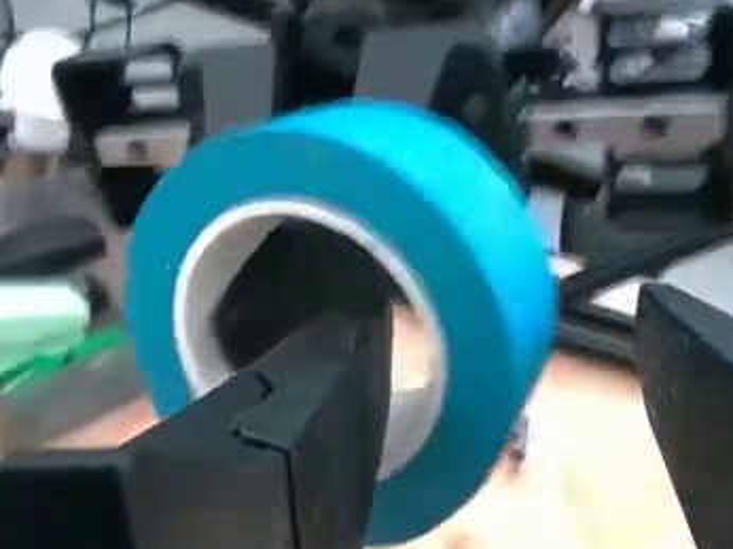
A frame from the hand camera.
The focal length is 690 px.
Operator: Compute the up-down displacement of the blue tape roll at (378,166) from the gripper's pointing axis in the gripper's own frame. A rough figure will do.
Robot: 1 inch up
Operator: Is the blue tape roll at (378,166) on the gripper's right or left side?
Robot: left
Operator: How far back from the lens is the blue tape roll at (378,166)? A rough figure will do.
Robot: 3 inches
